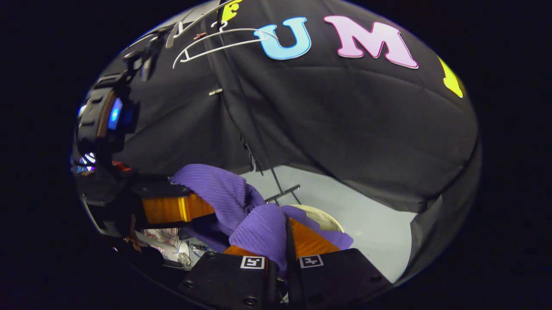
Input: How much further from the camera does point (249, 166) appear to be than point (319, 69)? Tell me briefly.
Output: 93.0 centimetres farther.
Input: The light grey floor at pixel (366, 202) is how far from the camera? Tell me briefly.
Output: Estimated at 69.4 centimetres.
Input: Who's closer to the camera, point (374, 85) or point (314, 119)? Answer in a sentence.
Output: Point (374, 85) is in front.
